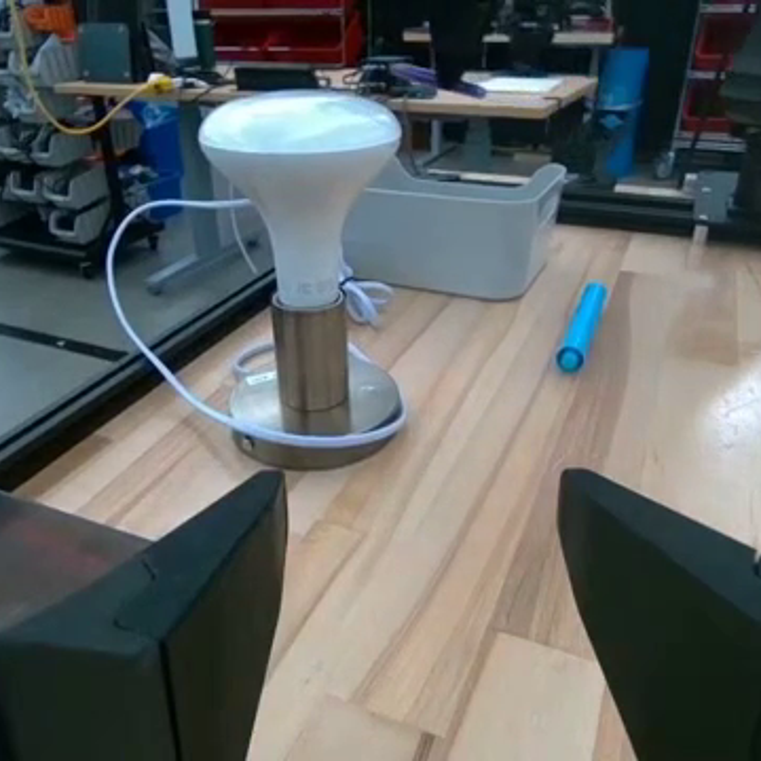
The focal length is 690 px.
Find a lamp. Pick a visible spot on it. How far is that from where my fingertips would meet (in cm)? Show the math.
Where the fingertips would meet: at (430, 507), depth ≈ 11.0 cm
Lamp: at (299, 146), depth ≈ 29.2 cm
Forward = object depth − fingertip depth = 29.2 − 11.0 = 18.2 cm
Right of the fingertips ≈ -3.9 cm
Down from the fingertips ≈ -12.2 cm
Distance = √(forward² + right² + down²) = √(18.2² + (-3.9)² + (-12.2)²) = 22.3 cm
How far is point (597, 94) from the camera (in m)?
3.60
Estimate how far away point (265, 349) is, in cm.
48.7
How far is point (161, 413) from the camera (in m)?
0.42
